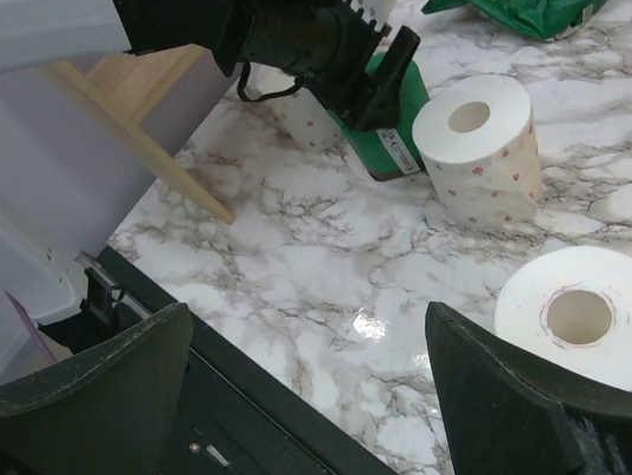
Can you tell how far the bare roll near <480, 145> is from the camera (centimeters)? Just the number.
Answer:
40.8
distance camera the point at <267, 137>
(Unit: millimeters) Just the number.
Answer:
760
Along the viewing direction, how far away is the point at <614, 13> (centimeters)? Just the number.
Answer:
56.5
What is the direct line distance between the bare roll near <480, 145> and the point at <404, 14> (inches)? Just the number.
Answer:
18.0
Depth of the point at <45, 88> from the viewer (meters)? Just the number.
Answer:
0.713
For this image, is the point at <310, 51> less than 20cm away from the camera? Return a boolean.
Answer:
false
